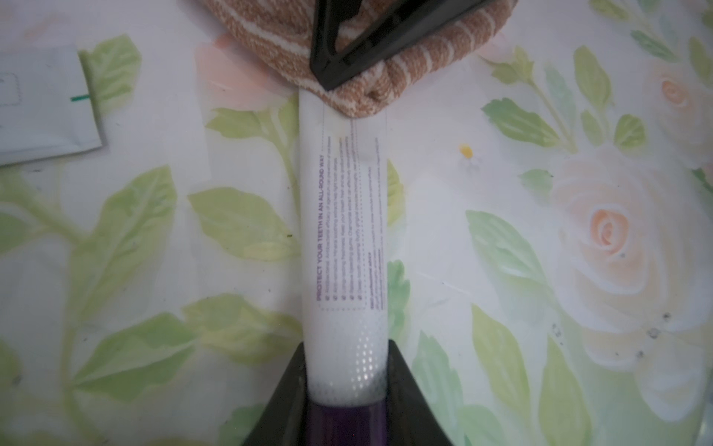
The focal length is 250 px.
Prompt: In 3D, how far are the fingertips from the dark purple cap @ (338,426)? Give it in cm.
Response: Something like 3 cm.

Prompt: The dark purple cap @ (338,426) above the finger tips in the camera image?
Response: No.

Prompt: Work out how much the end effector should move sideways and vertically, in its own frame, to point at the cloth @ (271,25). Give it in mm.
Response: It's 37 mm to the left and 110 mm up in the gripper's frame.

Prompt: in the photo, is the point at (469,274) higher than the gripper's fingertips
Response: Yes.

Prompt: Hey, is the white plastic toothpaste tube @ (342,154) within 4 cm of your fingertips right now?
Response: No

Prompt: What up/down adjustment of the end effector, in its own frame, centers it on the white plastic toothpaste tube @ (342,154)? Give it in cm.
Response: Go 6 cm up.

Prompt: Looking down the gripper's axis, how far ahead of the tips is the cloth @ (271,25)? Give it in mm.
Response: Roughly 79 mm ahead of the tips.

